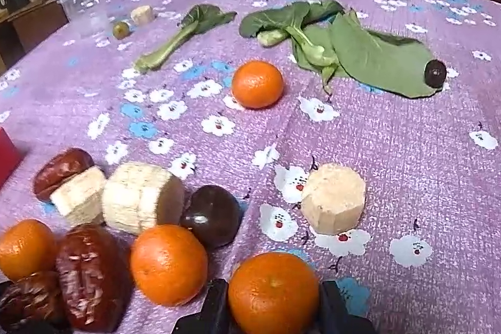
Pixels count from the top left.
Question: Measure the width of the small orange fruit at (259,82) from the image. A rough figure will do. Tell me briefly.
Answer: Something like 3 centimeters.

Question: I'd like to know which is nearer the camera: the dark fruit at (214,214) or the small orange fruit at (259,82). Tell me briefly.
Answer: Closer: the dark fruit

